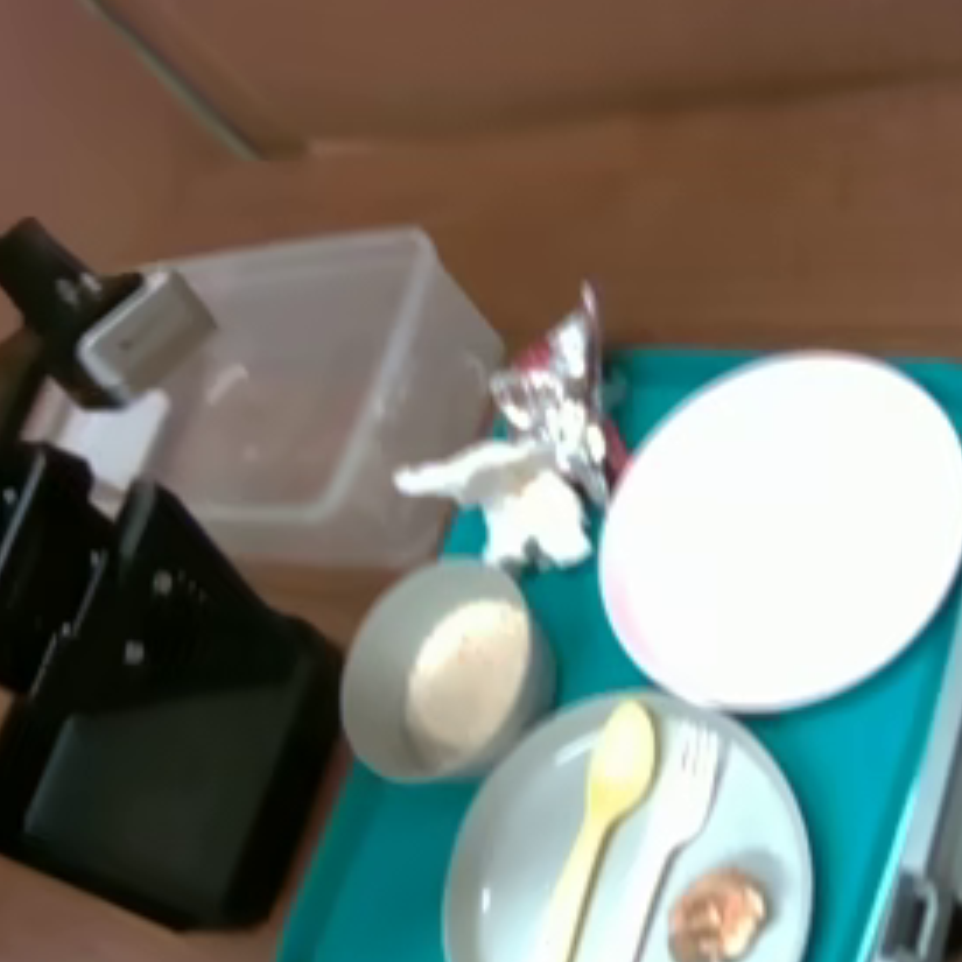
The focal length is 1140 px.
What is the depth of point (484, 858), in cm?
56.5
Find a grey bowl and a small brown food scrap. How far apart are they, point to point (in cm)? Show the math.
Grey bowl: at (439, 589), depth ≈ 61.9 cm
Small brown food scrap: at (718, 918), depth ≈ 48.3 cm
Difference in the image plane ≈ 19.9 cm
Depth difference = 61.9 - 48.3 = 13.6 cm
Total distance = √(difference in the image plane² + depth difference²) = √(19.9² + 13.6²) = 24.1 cm
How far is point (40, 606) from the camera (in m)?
0.302
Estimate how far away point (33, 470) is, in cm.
30.4
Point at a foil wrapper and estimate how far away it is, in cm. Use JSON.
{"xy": [547, 390], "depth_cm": 62.8}
